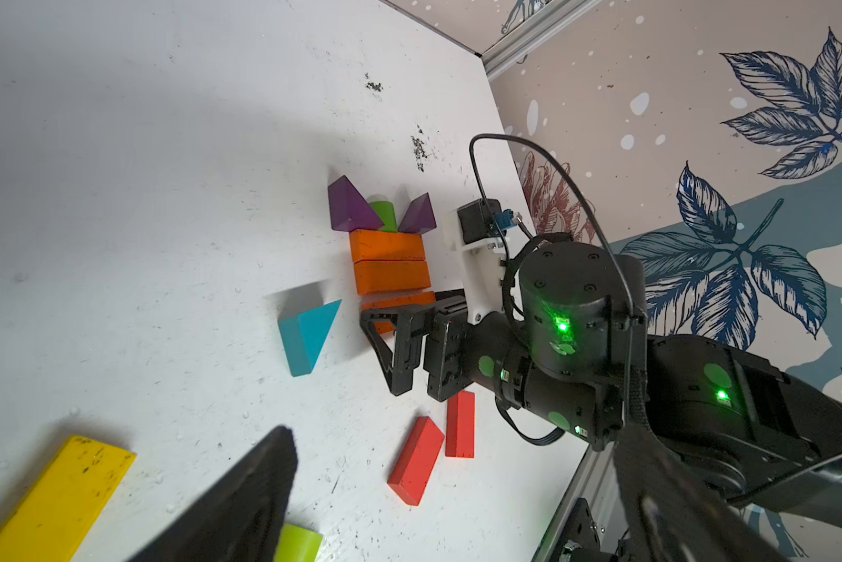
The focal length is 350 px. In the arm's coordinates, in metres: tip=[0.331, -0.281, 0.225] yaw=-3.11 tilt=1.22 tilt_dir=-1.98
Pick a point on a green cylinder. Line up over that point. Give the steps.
Green cylinder: at (300, 541)
Going straight down, the gripper lands at: (189, 454)
Error right in the picture ~ 0.074 m
Error up in the picture ~ -0.044 m
Picture right, in the arm's axes = (cos(yaw), sin(yaw)) = (cos(-3.11), sin(-3.11)) = (-1.000, -0.032)
Picture up, in the arm's axes = (-sin(yaw), cos(yaw)) = (0.032, -1.000)
Move = error right * picture right + error up * picture up = 0.074 * (-1.000, -0.032) + (-0.044) * (0.032, -1.000) = (-0.075, 0.042) m
New position = tip + move = (0.331, -0.281) + (-0.075, 0.042) = (0.256, -0.239) m
Length of the move = sqrt((-0.075)**2 + 0.042**2) = 0.086 m
Lined up already (within 0.02 m)? 0.086 >= 0.02, so no
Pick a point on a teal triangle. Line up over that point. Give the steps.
Teal triangle: at (318, 319)
Going straight down, the gripper lands at: (189, 454)
Error right in the picture ~ 0.047 m
Error up in the picture ~ 0.084 m
Picture right, in the arm's axes = (cos(yaw), sin(yaw)) = (cos(-3.11), sin(-3.11)) = (-1.000, -0.032)
Picture up, in the arm's axes = (-sin(yaw), cos(yaw)) = (0.032, -1.000)
Move = error right * picture right + error up * picture up = 0.047 * (-1.000, -0.032) + 0.084 * (0.032, -1.000) = (-0.044, -0.086) m
New position = tip + move = (0.331, -0.281) + (-0.044, -0.086) = (0.287, -0.367) m
Length of the move = sqrt((-0.044)**2 + (-0.086)**2) = 0.097 m
Lined up already (within 0.02 m)? 0.097 >= 0.02, so no
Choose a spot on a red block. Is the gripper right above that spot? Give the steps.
Red block: at (416, 462)
Going straight down, the gripper lands at: (189, 454)
Error right in the picture ~ 0.174 m
Error up in the picture ~ -0.002 m
Picture right, in the arm's axes = (cos(yaw), sin(yaw)) = (cos(-3.11), sin(-3.11)) = (-1.000, -0.032)
Picture up, in the arm's axes = (-sin(yaw), cos(yaw)) = (0.032, -1.000)
Move = error right * picture right + error up * picture up = 0.174 * (-1.000, -0.032) + (-0.002) * (0.032, -1.000) = (-0.174, -0.004) m
New position = tip + move = (0.331, -0.281) + (-0.174, -0.004) = (0.157, -0.285) m
Length of the move = sqrt((-0.174)**2 + (-0.004)**2) = 0.174 m
Lined up (within 0.02 m)? 0.174 >= 0.02, so no
